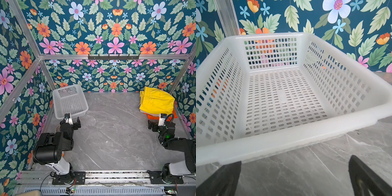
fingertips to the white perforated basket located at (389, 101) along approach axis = 49mm
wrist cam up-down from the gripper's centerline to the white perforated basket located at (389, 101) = up 29mm
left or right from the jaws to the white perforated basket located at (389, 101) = right
